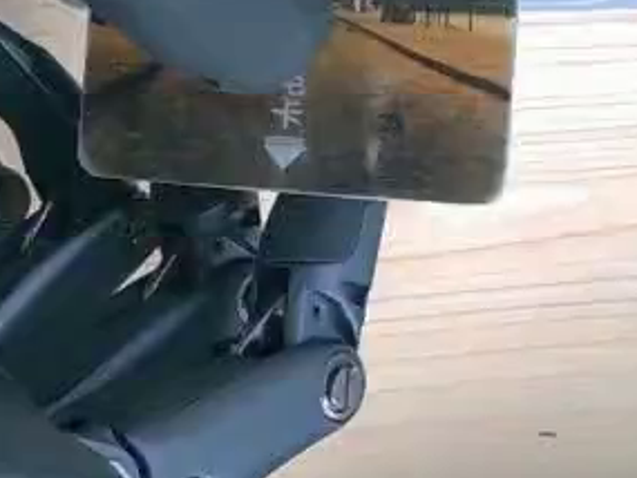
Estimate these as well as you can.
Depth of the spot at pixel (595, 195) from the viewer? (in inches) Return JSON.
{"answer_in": 9.0}
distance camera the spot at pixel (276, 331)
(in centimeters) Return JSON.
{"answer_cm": 13.2}
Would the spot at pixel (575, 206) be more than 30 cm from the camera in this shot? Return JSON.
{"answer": false}
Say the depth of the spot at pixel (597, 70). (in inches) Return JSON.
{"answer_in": 7.9}
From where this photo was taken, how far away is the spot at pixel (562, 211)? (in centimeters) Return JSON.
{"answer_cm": 23.2}
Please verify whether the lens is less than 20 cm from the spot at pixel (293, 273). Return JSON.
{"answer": true}
